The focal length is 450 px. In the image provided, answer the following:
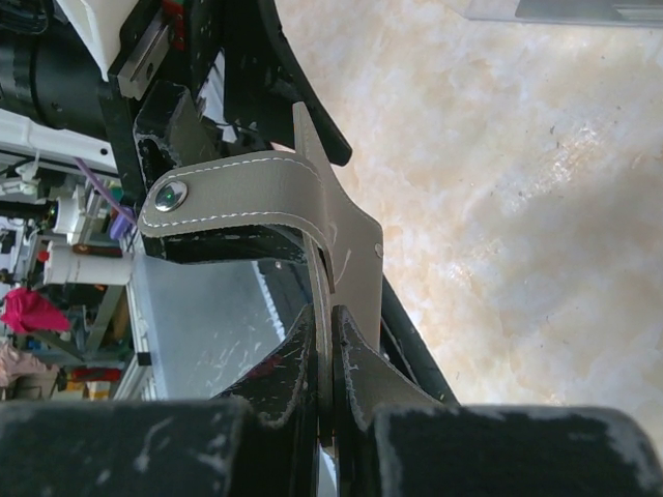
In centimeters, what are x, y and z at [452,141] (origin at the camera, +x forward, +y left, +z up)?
(36.1, -9.8, 8.7)

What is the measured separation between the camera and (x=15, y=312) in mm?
2554

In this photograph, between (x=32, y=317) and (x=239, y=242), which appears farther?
(x=32, y=317)

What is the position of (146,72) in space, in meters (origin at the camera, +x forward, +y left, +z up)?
(0.157, 0.064, 0.061)

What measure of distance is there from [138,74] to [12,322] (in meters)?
3.02

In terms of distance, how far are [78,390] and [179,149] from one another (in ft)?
15.20

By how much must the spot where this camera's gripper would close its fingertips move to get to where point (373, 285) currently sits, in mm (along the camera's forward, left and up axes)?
(36, -18, 6)

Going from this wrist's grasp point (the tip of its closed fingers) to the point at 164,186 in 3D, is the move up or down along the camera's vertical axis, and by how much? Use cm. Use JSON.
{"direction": "up", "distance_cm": 3.7}

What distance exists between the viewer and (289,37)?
0.58m

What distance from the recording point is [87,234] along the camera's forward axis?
4.501 ft

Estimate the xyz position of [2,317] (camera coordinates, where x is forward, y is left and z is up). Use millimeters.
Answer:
(2584, 1888, -396)

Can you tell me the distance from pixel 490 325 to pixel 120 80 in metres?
0.27

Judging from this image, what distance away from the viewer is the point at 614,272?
10.09 inches

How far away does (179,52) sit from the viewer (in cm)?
17.3

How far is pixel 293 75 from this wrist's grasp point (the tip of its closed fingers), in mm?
131

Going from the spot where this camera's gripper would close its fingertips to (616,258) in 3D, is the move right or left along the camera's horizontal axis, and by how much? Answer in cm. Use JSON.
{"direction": "right", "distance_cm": 16.7}

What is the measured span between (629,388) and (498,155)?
17.3 cm

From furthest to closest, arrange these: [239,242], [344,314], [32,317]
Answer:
[32,317] → [239,242] → [344,314]

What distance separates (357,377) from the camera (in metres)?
0.09

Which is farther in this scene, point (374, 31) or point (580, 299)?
point (374, 31)

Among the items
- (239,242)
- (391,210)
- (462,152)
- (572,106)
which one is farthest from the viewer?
(391,210)

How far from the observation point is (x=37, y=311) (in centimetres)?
261.5

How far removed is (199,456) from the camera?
0.101ft

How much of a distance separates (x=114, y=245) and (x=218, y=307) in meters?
0.56

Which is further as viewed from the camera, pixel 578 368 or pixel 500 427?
pixel 578 368

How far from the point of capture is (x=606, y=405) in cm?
25.2

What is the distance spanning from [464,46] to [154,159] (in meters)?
0.30
